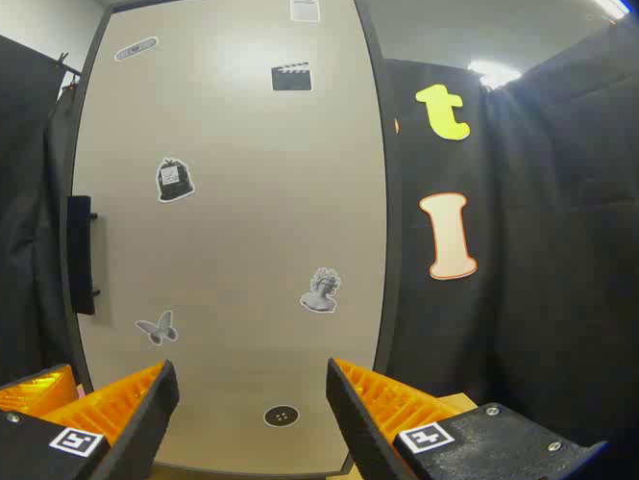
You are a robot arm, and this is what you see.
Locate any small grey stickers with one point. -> column 174, row 180
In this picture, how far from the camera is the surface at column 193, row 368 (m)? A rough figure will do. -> 0.31 metres
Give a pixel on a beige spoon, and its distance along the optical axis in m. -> I can't see the beige spoon here.
